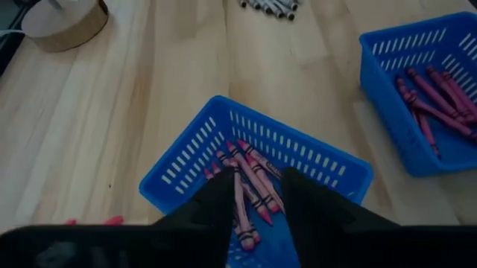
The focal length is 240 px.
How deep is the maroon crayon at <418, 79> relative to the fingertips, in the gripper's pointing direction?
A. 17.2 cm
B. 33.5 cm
A. 17.2 cm
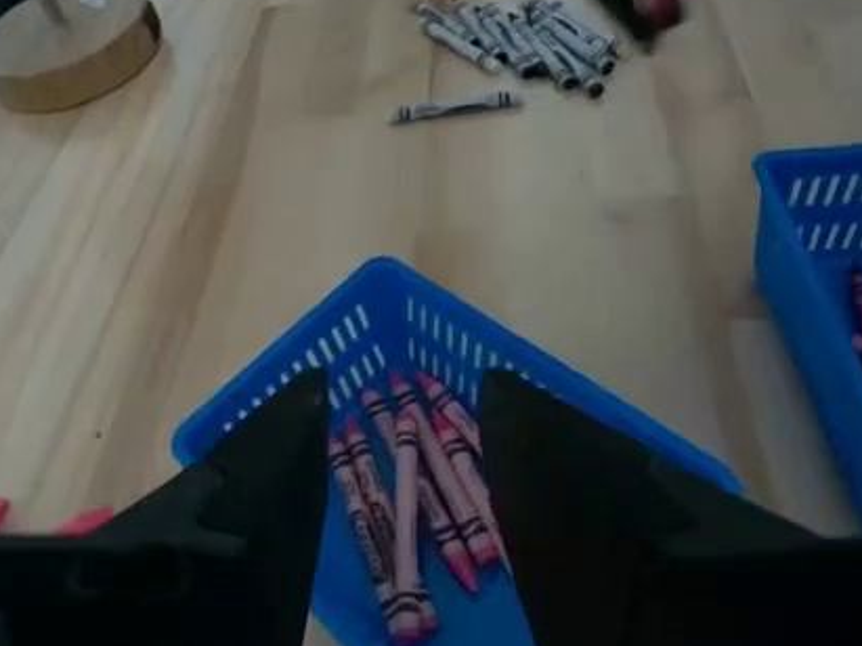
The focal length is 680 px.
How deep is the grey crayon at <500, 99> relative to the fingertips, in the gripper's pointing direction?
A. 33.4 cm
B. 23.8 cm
A. 33.4 cm
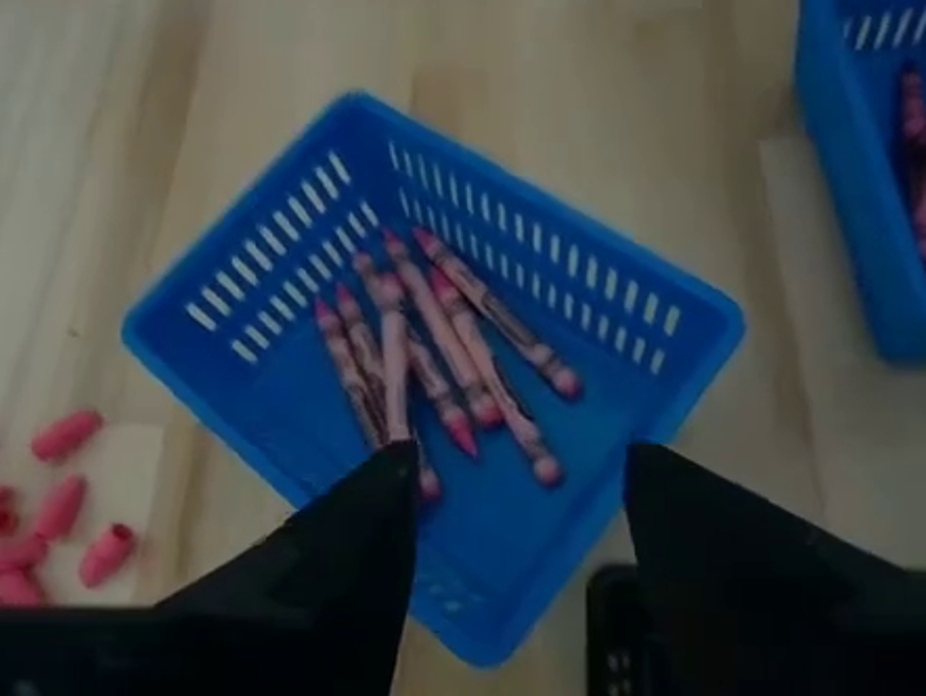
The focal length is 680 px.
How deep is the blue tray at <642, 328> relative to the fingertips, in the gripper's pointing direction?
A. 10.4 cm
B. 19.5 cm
A. 10.4 cm
